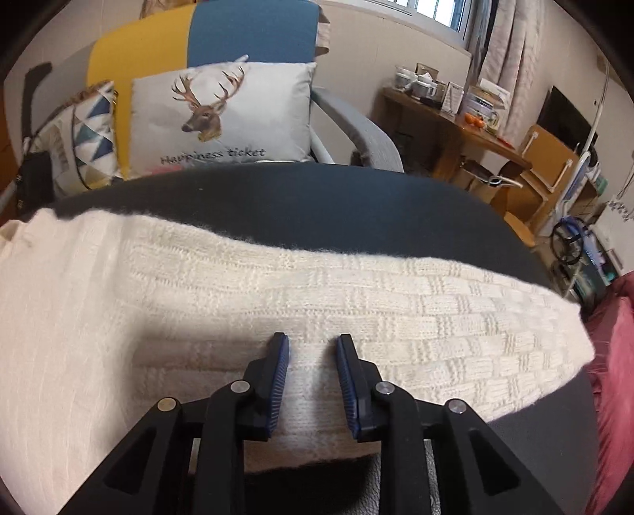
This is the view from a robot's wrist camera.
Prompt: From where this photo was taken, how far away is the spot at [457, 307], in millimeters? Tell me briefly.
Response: From the lens, the spot at [457, 307] is about 147 mm away.

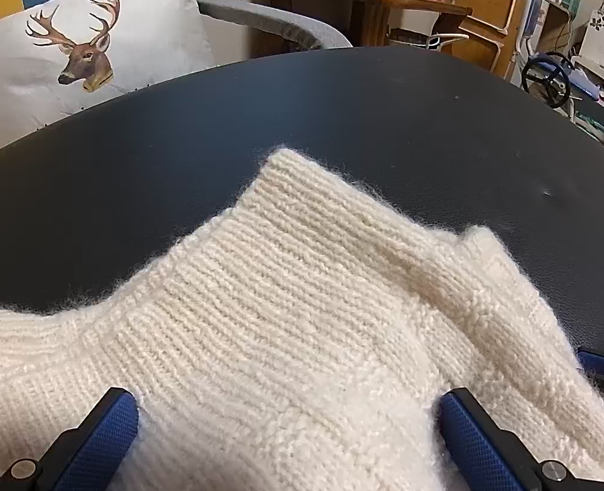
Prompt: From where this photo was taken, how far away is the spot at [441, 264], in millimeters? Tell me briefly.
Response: From the lens, the spot at [441, 264] is about 120 mm away.

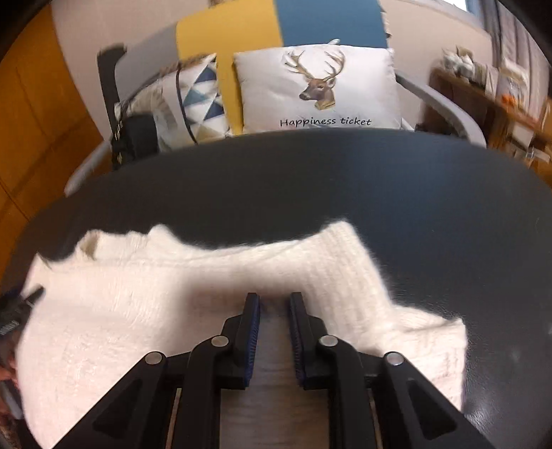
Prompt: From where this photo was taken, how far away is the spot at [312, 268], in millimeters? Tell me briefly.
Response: From the lens, the spot at [312, 268] is about 137 mm away.

